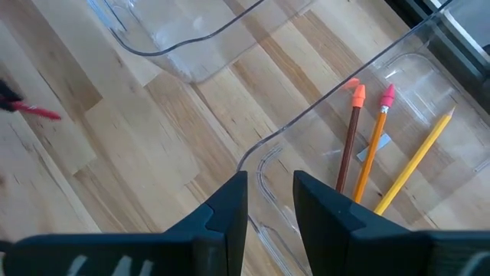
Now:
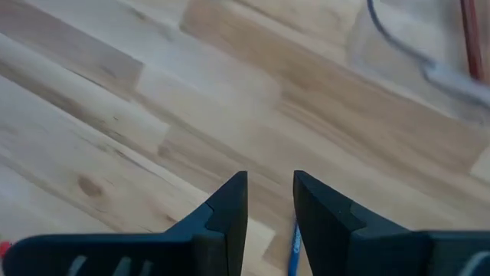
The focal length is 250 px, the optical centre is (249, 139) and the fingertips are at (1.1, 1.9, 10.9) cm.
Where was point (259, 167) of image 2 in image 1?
[150, 221]
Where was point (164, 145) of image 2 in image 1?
[83, 170]
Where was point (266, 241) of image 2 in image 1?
out of view
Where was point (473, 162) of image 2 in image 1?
out of view
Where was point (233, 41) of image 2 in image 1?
[180, 118]
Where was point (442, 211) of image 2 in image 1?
out of view
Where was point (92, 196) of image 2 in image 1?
out of view
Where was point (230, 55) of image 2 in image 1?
[172, 127]
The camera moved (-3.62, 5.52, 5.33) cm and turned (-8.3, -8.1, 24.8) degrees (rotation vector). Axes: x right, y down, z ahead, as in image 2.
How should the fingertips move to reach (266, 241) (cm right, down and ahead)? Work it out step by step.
In image 1: out of view, so can't triangulate
Estimated depth: about 24.7 cm
Right of the camera = (x - centre x) * depth / focal length = (266 - 249) * 24.7 / 250 = 1.7 cm
Down from the camera = (y - centre y) * depth / focal length = (241 - 139) * 24.7 / 250 = 10.1 cm
From the fingertips = (right, down, depth) - fingertips = (1.7, 10.1, 24.7) - (1.1, 1.9, 10.9) = (0.6, 8.2, 13.8) cm
Would the fingertips close on that exact spot? no
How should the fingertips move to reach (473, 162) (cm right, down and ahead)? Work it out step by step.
In image 1: out of view, so can't triangulate
Estimated depth: about 20.8 cm
Right of the camera: about 18.9 cm
Down from the camera: about 2.0 cm
From the fingertips = (right, down, depth) - fingertips = (18.9, 2.0, 20.8) - (1.1, 1.9, 10.9) = (17.8, 0.1, 9.9) cm
Would the fingertips close on that exact spot? no
